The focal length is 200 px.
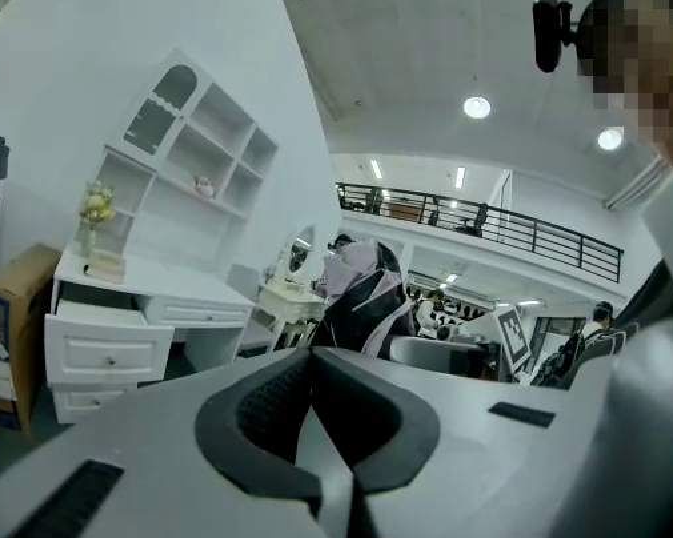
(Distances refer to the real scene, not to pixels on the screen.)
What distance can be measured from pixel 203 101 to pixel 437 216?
4301 millimetres

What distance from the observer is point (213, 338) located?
138.1 cm

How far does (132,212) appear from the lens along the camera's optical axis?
72.2 centimetres

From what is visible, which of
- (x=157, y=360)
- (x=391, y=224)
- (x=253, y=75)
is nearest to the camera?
(x=157, y=360)

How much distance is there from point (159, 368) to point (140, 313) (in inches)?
11.79

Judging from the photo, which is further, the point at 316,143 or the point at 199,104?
the point at 316,143

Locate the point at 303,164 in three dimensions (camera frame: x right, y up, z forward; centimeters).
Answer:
(-34.8, 115.2, 200.8)

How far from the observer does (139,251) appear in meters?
0.924

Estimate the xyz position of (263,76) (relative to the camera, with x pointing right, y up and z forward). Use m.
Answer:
(-0.545, 1.552, 1.132)

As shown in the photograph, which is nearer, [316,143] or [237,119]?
[237,119]

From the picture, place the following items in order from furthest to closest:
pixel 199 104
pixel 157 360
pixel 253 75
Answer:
pixel 253 75, pixel 199 104, pixel 157 360

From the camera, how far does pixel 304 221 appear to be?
238.4 centimetres

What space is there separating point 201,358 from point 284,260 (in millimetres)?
1342

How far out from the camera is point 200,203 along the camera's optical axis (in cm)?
122.7

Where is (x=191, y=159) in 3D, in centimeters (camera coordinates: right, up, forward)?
(-96.6, 73.8, 102.2)

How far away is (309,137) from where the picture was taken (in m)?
1.942

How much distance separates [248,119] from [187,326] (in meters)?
1.390

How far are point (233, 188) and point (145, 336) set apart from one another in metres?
1.261

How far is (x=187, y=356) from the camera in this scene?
1.455 meters

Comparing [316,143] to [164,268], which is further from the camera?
[316,143]

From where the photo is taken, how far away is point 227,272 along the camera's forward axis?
140.5cm

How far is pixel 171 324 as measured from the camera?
2.473ft

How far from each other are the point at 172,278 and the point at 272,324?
1323 mm
